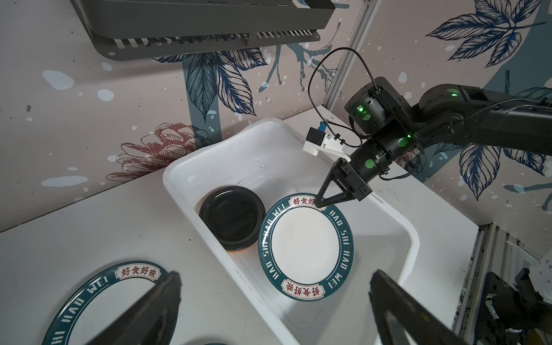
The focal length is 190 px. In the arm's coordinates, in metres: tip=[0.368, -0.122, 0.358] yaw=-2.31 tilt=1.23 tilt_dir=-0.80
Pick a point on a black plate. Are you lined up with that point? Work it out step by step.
Black plate: pixel (231, 219)
Where the gripper would land if lowered vertically: (239, 342)
Offset right in the picture ≈ -0.042 m
Offset up in the picture ≈ 0.204 m
Picture right, in the arm's axes = (cos(yaw), sin(yaw)) = (cos(-2.31), sin(-2.31)) = (-0.674, -0.739)
Picture up, in the arm's axes = (-sin(yaw), cos(yaw)) = (0.739, -0.674)
Move = offset right × picture right + offset up × picture up = -0.042 × (-0.674, -0.739) + 0.204 × (0.739, -0.674) = (0.179, -0.106) m
Goal = tip + move = (0.368, -0.122) + (0.179, -0.106) = (0.547, -0.228) m
Length of the move = √(0.179² + (-0.106)²) = 0.208 m
Lined up (within 0.02 m)? 0.208 ≥ 0.02, so no
